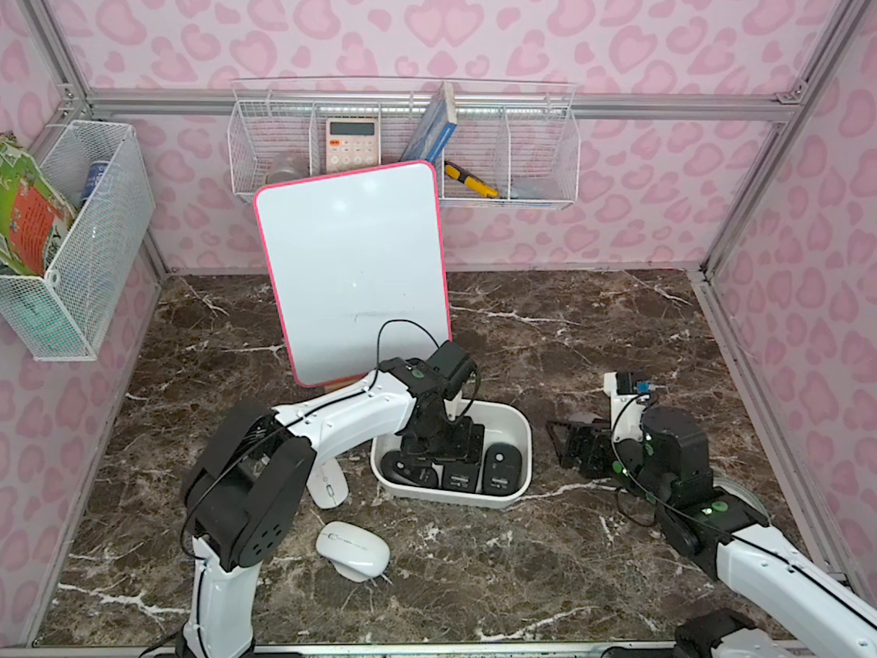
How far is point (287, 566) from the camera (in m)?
0.849
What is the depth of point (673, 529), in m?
0.621
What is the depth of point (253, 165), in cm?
103.5
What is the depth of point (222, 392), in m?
1.046
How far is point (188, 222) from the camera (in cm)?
118.2
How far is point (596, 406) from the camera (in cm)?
102.0
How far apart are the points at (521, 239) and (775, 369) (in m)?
0.537
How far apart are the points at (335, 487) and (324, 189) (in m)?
0.458
